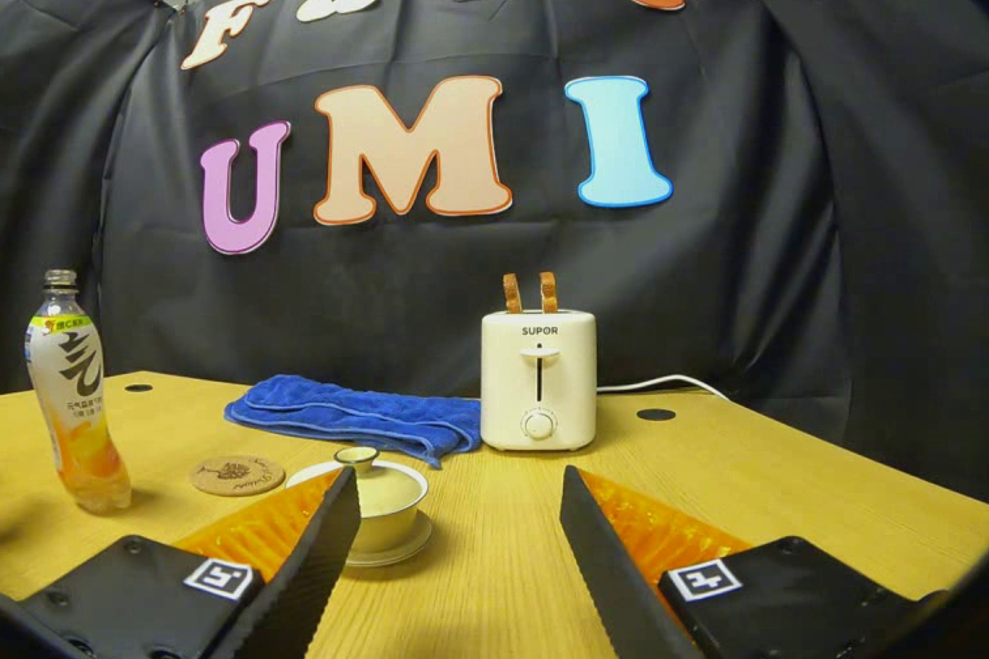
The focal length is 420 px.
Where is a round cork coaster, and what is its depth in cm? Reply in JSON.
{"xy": [226, 475], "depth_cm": 33.5}
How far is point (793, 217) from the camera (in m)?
0.61
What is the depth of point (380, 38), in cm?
86.1
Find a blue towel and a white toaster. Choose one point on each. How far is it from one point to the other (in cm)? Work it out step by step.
Blue towel: at (295, 405), depth ≈ 53.3 cm
White toaster: at (535, 344), depth ≈ 44.7 cm
Offset across the image ≈ 33.4 cm
Depth offset = 53.3 − 44.7 = 8.6 cm
Straight-line distance = √(offset across the image² + depth offset²) = √(33.4² + 8.6²) = 34.5 cm
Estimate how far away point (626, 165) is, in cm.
78.8
